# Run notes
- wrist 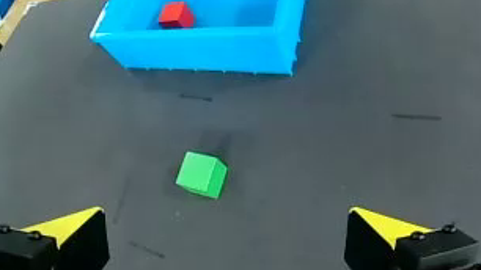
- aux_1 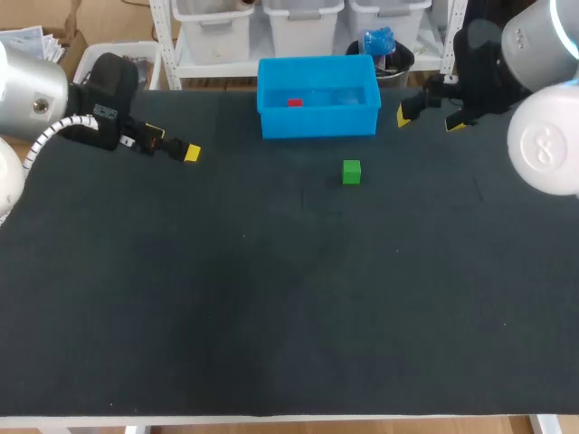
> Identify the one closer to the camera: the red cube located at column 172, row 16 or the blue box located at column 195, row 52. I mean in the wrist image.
blue box
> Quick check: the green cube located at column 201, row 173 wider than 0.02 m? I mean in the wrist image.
Yes
